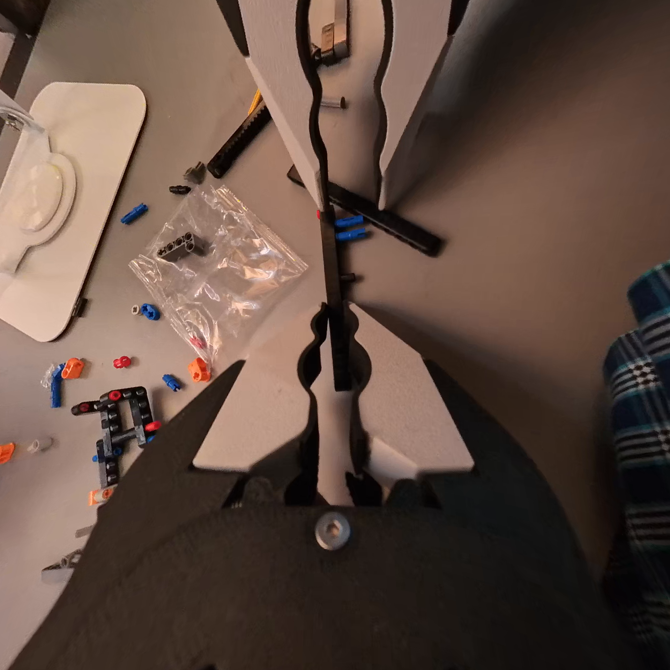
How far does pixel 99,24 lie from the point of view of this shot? 26.6 centimeters
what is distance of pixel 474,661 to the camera 3.7 centimeters
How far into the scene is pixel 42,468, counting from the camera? 21.8 centimeters
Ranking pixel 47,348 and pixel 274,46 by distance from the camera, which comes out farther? pixel 47,348
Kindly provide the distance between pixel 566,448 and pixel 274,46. 19.1 centimeters
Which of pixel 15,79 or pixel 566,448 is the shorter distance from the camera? pixel 566,448
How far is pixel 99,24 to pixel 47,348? 30.7 centimeters
